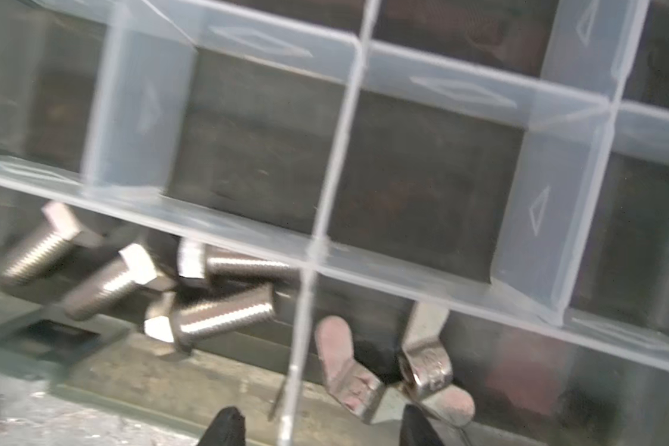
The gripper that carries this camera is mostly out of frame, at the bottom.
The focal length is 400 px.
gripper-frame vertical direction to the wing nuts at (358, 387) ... Down.
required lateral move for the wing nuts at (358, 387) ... Right.
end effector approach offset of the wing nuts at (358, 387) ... 0.05 meters.
